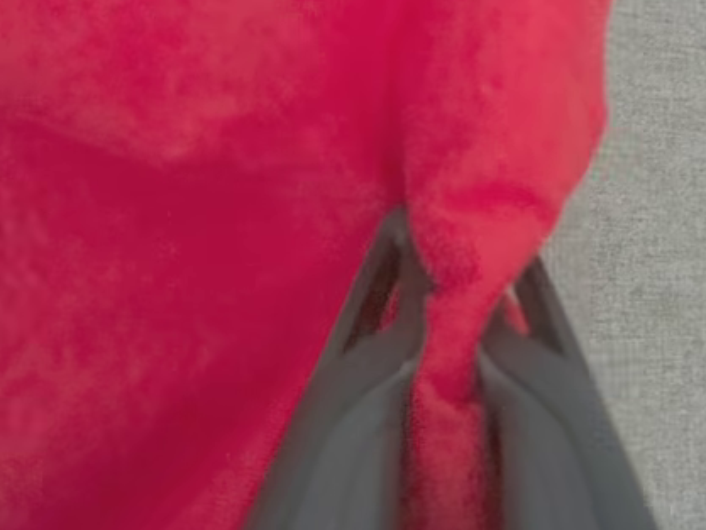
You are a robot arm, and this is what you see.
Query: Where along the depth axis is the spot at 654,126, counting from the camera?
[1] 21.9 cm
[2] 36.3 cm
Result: [1] 21.9 cm
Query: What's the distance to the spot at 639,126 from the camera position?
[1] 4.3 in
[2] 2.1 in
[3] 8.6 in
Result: [3] 8.6 in
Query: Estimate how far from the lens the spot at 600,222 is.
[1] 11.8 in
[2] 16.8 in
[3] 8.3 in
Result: [3] 8.3 in
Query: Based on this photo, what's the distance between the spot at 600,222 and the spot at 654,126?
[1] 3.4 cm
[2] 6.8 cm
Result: [1] 3.4 cm
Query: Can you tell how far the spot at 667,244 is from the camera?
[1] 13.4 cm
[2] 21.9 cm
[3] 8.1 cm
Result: [2] 21.9 cm
